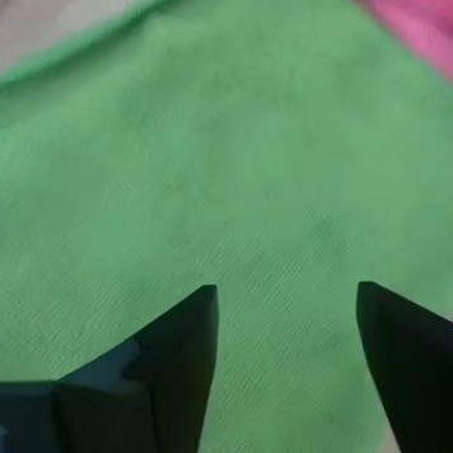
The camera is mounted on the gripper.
- estimated depth of the flat green microfiber towel at pixel (157, 189): 154 millimetres
- sideways and up-down fingertip shift to the flat green microfiber towel at pixel (157, 189): 44 millimetres to the left / 17 millimetres up
